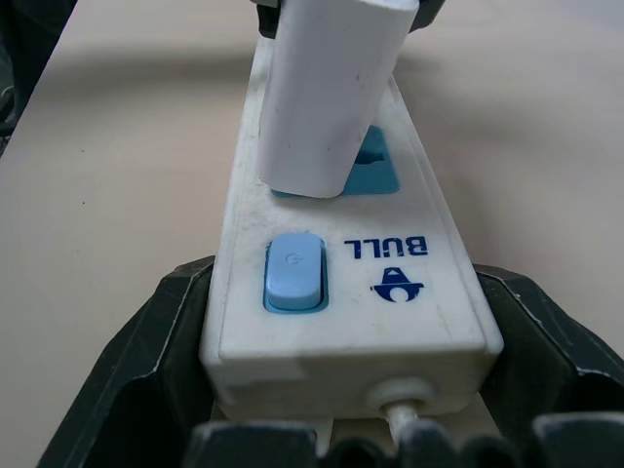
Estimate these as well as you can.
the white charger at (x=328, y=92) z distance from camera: 0.074 m
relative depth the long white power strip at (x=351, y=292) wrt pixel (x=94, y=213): -0.060 m
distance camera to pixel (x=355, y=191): 0.093 m
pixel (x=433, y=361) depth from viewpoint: 0.068 m
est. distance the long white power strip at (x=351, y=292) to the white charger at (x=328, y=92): 0.039 m
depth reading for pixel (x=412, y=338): 0.067 m
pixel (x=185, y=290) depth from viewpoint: 0.071 m
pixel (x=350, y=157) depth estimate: 0.085 m
